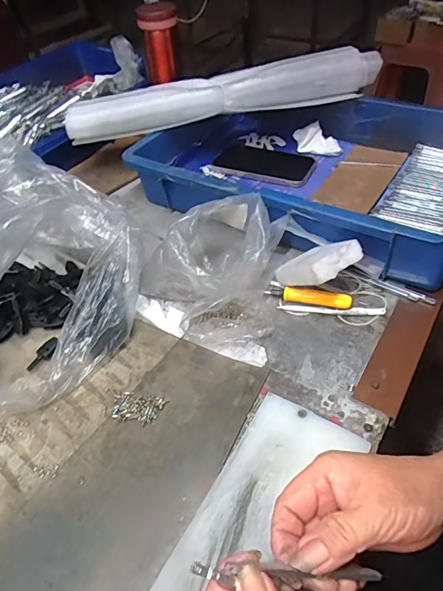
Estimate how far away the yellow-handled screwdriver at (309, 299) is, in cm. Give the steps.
Edges: (265, 291), (353, 302)
Physical size parallel to the image plane ≈ 9.4 cm
Size in pixels = √((353 − 265)² + (302 − 291)²) = 89 px
Focal length ≈ 430 px
Depth = focal length × physical size ÷ size in pixels = 430 × 9.4 ÷ 89 = 45.4 cm
